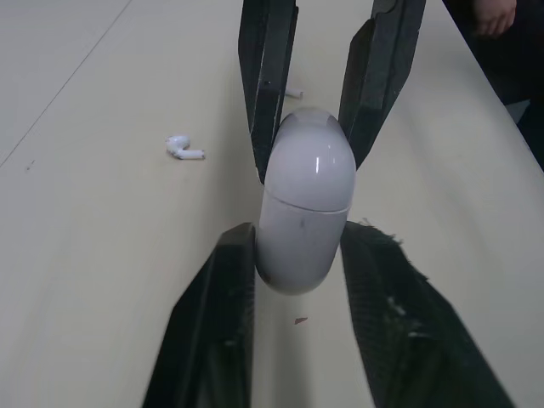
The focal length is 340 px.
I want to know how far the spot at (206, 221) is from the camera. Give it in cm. Maybe 21 cm.
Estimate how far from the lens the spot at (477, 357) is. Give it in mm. Looks like 57 mm.
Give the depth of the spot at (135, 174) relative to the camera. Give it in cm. 24 cm, roughly.
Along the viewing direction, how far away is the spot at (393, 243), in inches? The spot at (393, 243) sits about 3 in away.
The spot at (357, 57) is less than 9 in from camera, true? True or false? true
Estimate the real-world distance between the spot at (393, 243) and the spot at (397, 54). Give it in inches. Approximately 2 in.
